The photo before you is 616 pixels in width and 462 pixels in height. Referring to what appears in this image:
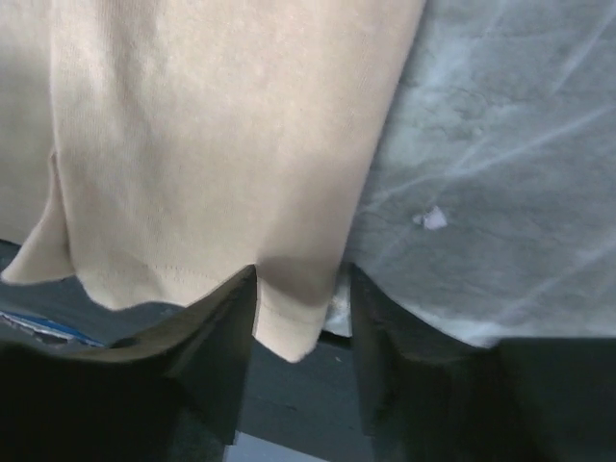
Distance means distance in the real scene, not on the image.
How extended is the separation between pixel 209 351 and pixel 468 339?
11.6 centimetres

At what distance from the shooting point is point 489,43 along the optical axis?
3.77 inches

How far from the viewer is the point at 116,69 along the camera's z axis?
0.127m

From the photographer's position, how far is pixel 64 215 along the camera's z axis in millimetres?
173

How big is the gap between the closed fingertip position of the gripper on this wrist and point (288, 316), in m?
0.031

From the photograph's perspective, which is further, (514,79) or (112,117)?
(112,117)

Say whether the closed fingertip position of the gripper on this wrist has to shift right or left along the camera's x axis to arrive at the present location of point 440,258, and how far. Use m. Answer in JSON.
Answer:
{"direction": "right", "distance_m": 0.050}

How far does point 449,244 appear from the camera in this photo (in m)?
0.132

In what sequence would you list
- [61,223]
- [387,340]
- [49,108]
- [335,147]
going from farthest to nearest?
[61,223] > [49,108] > [335,147] > [387,340]

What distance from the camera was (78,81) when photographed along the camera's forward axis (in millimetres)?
133

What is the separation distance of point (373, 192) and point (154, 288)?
12.1 cm

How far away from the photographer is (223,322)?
9.3 centimetres

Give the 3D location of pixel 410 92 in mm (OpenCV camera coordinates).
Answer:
(27, -39, 108)

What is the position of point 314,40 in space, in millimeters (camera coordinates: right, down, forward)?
(0, -53, 105)

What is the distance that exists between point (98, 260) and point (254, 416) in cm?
13.4

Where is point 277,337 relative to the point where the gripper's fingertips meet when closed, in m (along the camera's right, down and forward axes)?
(-0.013, 0.033, 0.031)

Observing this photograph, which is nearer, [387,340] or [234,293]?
[387,340]

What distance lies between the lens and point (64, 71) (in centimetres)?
13.3

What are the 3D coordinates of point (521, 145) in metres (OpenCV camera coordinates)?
(0.059, -0.024, 0.107)

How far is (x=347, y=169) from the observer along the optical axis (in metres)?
0.124

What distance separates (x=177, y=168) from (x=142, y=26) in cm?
4.9

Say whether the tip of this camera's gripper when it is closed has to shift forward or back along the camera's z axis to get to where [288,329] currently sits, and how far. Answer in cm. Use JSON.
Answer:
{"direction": "forward", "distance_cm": 2.6}

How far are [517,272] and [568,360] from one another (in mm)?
110

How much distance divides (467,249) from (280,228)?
6.8 centimetres

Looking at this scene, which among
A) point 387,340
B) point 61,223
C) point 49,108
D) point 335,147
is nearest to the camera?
point 387,340

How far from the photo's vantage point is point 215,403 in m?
0.085

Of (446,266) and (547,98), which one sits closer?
(547,98)
